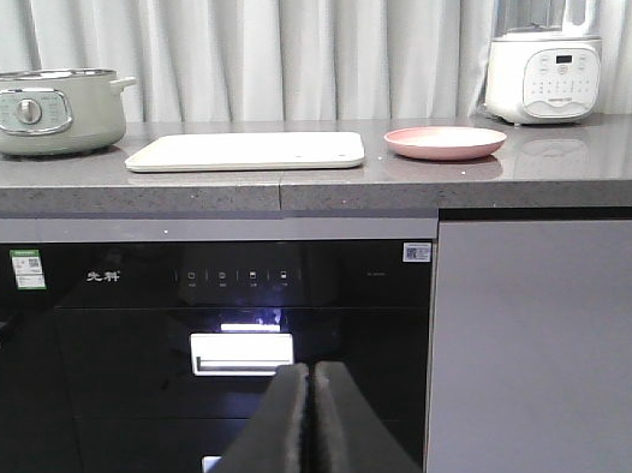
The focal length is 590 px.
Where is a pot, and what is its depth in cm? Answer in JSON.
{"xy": [43, 112], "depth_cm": 98.6}
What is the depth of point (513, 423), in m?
0.971
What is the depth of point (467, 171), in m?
0.877
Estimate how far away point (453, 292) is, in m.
0.891
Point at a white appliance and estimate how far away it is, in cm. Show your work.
Pixel: (543, 78)
Edges: (489, 56), (600, 56)
Apparent size = 600 - 489 = 111 px
Real size ≈ 21.5 cm
Depth = focal length × real size / apparent size = 590 × 21.5 / 111 = 114.3 cm
